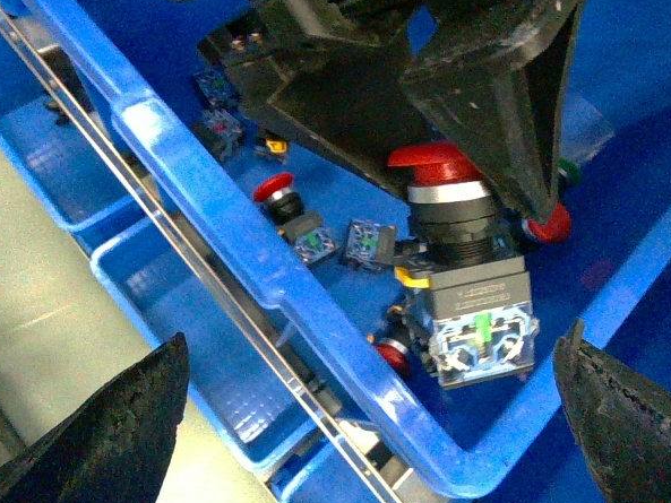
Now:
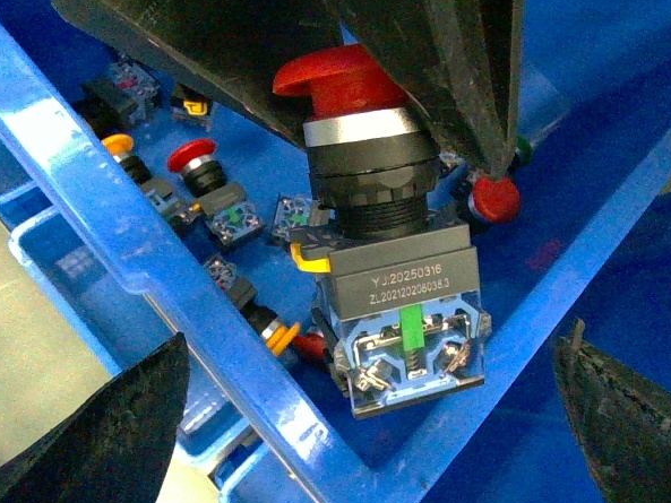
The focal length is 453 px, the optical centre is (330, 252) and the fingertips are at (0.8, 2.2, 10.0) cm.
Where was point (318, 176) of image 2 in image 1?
[420, 223]
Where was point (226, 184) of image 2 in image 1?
[305, 212]
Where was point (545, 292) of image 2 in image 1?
[600, 306]
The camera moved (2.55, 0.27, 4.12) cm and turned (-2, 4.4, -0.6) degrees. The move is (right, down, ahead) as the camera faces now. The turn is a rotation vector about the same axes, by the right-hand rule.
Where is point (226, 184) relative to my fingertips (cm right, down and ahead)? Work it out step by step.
Match in image 1: (305, 212)
Lens distortion: small
Without the rotation = (305, 212) rotated by (2, -4.4, 0.6) degrees = (270, 195)
Parallax in x = 270 - 226 = 44 px
Pixels from centre = 270 - 330 = -60 px
Depth = (focal length · move right - pixels from centre · move ahead) / parallax = (453 · 2.55 - (-60) · 4.12) / 44 = (1155.15 - (-247.2)) / 44 = 1402.35 / 44 = 31.9 cm
Right of the camera = (x - centre x) · depth / focal length = (226 - 330) · 31.9 / 453 = -7.3 cm
Down from the camera = (y - centre y) · depth / focal length = (184 - 252) · 31.9 / 453 = -4.8 cm
From the fingertips = (right, down, depth) - fingertips = (-7.3, -4.8, 31.9) - (0.8, 2.2, 10.0) = (-8.1, -7.0, 21.9) cm
Between the fingers? no
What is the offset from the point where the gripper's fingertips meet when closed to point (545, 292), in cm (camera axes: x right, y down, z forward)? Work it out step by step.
Match in image 1: (600, 306)
Lens distortion: small, but the shift is too small to rely on once the turn is undone
Estimated depth ≈ 19.1 cm
Right of the camera = (x - centre x) · depth / focal length = (545 - 330) · 19.1 / 453 = 9.1 cm
Down from the camera = (y - centre y) · depth / focal length = (292 - 252) · 19.1 / 453 = 1.7 cm
From the fingertips = (right, down, depth) - fingertips = (9.1, 1.7, 19.1) - (0.8, 2.2, 10.0) = (8.3, -0.5, 9.1) cm
Between the fingers? no
